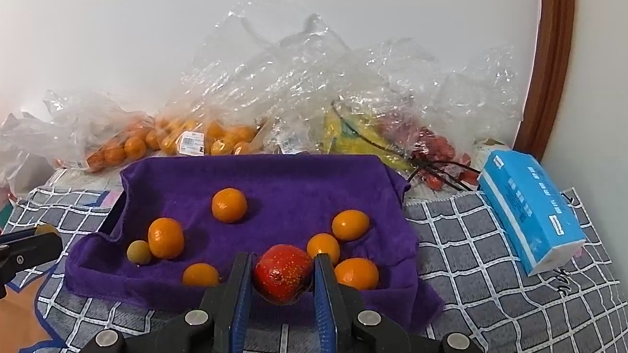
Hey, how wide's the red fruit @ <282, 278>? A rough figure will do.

About 24 millimeters

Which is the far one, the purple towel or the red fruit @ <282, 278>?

The purple towel

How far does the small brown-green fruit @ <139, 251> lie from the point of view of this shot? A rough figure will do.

About 282 millimeters

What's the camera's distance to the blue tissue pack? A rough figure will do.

About 233 millimeters

